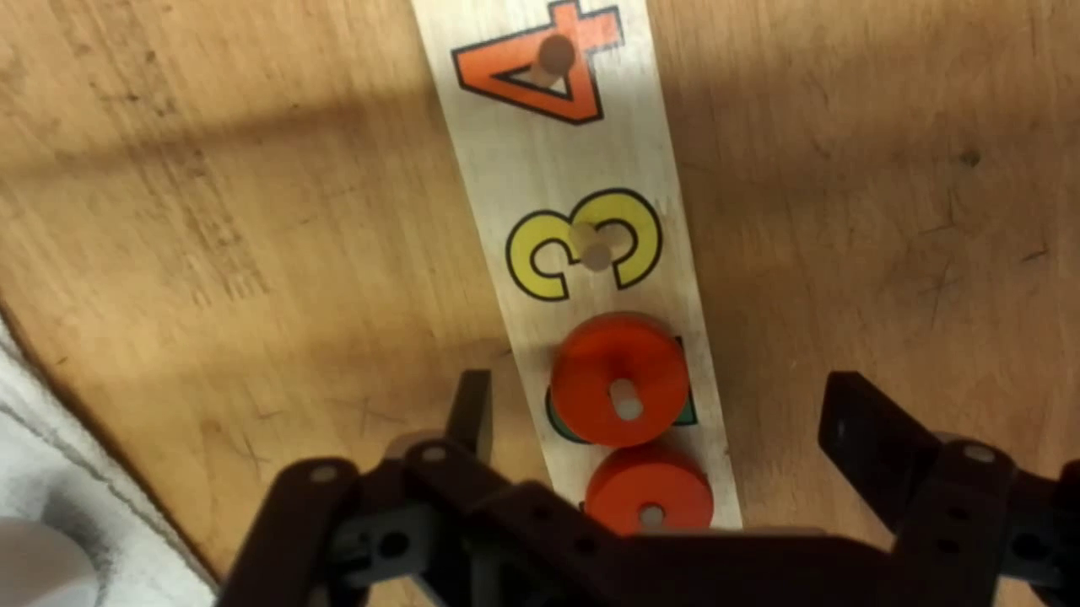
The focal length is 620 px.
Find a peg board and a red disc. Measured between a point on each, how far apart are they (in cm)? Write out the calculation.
Peg board: pixel (553, 164), depth: about 16.7 cm
Red disc: pixel (603, 362), depth: about 17.1 cm
Offset in the image plane: about 5.6 cm
Depth offset = 17.1 - 16.7 = 0.4 cm
Distance = sqrt(offset in the image plane^2 + depth offset^2) = sqrt(5.6^2 + 0.4^2) = 5.6 cm
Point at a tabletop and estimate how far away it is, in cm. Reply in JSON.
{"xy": [845, 252], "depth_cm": 17.8}
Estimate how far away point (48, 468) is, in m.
0.179
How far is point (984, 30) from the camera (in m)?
0.161
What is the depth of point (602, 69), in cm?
16.0
